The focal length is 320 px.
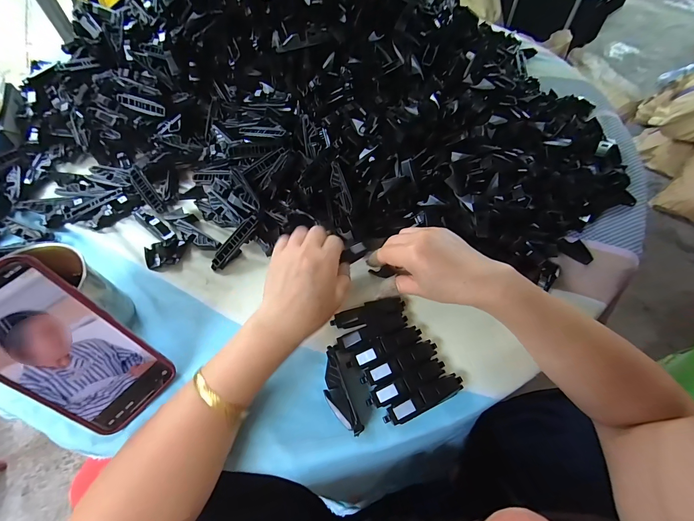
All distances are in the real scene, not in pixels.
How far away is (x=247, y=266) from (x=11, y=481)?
130.7cm

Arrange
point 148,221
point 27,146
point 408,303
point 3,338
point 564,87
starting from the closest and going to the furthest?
point 3,338 < point 408,303 < point 148,221 < point 27,146 < point 564,87

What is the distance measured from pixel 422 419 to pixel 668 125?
235.7 cm

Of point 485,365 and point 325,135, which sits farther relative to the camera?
point 325,135

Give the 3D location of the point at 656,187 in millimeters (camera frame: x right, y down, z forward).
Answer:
(1567, -370, 1597)

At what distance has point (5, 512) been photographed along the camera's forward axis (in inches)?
37.81

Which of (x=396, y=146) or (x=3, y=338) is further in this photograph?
(x=396, y=146)

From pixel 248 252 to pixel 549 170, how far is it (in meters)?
0.397

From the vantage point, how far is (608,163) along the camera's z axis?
0.455 metres

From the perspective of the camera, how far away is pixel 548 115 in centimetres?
45.6

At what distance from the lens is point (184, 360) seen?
1.044 feet

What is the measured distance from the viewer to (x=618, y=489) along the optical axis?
0.269m

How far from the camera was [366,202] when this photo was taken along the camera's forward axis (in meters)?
0.404

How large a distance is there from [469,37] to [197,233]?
0.487m

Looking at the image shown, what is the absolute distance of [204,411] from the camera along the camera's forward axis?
0.244 meters

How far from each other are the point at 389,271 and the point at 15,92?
0.694 m

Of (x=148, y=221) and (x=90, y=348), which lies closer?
(x=90, y=348)

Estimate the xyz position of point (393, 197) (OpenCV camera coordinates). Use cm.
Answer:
(6.1, -8.3, 41.2)

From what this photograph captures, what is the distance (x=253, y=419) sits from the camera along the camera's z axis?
28.3 centimetres

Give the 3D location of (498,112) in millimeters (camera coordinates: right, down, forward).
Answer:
(213, -208, 445)

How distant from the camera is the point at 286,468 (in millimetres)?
271

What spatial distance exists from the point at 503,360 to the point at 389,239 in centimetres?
16.7

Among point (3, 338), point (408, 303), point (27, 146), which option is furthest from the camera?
point (27, 146)
